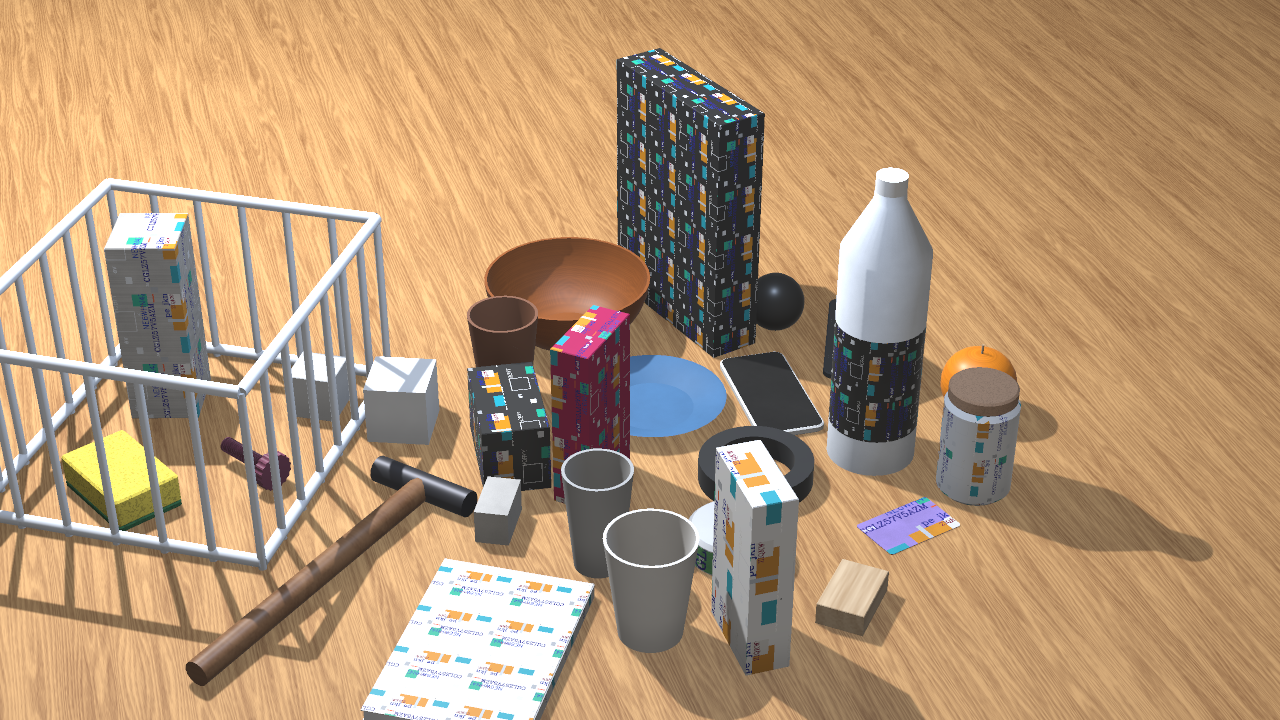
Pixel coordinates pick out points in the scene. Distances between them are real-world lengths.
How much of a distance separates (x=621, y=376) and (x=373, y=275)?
19.65 inches

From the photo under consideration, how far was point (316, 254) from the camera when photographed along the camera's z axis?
231.9 centimetres

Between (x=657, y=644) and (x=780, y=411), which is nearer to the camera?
(x=657, y=644)

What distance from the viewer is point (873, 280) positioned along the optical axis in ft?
6.01

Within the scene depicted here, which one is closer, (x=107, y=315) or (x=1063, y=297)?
(x=107, y=315)

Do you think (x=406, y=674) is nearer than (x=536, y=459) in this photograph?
Yes

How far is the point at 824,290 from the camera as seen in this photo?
2.25 m

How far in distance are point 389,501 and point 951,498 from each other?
1.777ft

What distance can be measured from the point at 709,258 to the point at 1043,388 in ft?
1.25

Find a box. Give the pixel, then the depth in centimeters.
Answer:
[691,197], 206.8 centimeters

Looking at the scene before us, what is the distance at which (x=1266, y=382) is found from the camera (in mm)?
2093

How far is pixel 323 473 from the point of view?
1.93 m

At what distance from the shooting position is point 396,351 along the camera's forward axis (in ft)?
7.02

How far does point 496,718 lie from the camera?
163.4 cm

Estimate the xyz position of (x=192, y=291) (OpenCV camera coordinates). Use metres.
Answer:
(-0.455, -0.070, 2.002)

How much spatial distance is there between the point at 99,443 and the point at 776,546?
0.63m

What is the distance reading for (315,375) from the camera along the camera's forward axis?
2008 mm

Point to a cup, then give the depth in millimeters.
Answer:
(650, 589), 1674 millimeters

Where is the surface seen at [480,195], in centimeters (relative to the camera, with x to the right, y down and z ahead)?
(-19.8, -20.4, 244.5)
